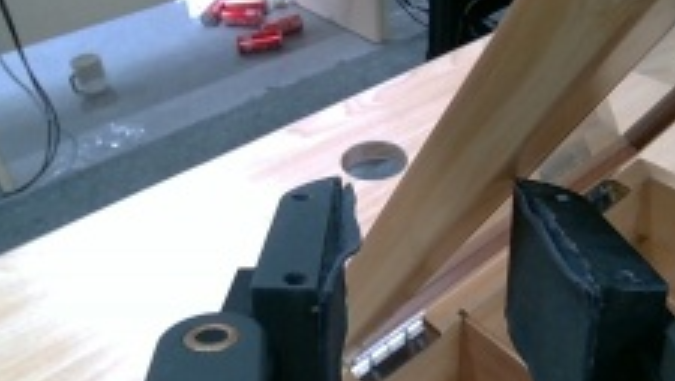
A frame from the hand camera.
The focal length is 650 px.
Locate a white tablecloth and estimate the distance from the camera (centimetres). not visible
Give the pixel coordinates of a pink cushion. not in this picture
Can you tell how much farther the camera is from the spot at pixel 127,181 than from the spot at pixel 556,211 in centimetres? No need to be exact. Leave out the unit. 155
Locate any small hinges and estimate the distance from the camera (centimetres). 391,349, 26 cm
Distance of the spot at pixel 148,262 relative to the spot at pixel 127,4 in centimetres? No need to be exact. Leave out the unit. 134
